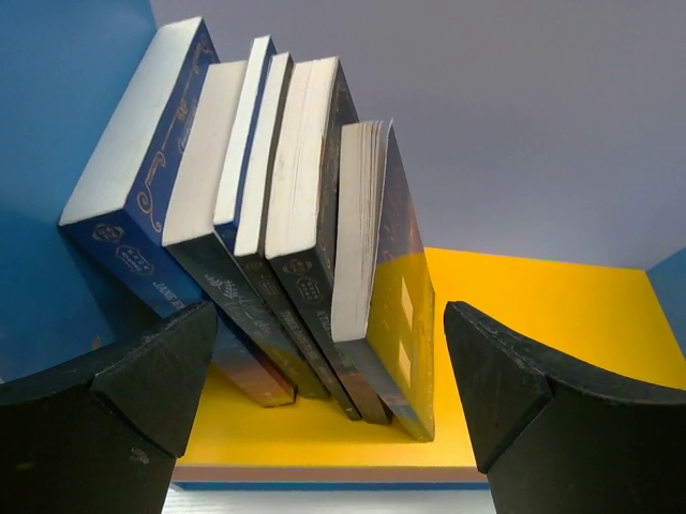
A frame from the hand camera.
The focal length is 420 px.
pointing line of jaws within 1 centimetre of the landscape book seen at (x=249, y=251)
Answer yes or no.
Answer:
No.
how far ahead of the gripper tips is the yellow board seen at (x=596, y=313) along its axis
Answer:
14.2 centimetres along the approach axis.
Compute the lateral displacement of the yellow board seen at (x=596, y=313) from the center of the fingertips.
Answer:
Just about 25.8 centimetres right.
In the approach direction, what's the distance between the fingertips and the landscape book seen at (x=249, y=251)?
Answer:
1.8 centimetres from the fingertips.
